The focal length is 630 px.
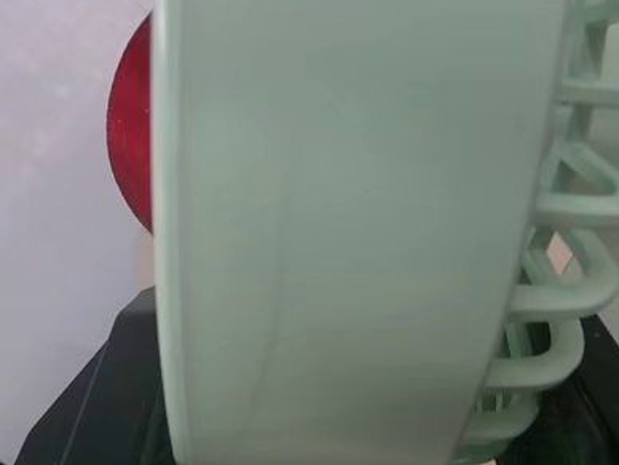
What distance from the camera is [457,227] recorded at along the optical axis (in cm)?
5.4

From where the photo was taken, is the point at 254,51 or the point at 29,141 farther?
the point at 29,141

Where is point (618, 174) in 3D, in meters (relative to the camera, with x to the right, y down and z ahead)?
(0.032, -0.006, 0.065)

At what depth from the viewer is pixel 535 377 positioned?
0.061 metres

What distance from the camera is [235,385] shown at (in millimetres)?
56

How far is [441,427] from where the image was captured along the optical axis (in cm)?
5.9

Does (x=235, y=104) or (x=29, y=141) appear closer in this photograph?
(x=235, y=104)

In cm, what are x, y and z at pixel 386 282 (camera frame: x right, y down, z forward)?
(0.7, 0.4, 5.4)

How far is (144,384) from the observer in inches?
2.50

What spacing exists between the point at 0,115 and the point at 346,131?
2.519 ft

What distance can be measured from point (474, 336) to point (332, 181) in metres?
0.019

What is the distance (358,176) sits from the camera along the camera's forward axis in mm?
55

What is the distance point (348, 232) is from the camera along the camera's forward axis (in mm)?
54

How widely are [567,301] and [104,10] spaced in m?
0.724

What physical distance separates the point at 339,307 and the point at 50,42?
0.737 metres

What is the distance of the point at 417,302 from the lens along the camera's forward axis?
0.054 meters

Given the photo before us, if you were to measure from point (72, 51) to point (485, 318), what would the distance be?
2.423ft

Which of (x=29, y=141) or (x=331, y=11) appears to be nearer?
(x=331, y=11)

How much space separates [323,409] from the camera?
57mm

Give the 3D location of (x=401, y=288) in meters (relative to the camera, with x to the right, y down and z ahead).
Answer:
(0.008, 0.005, 0.054)
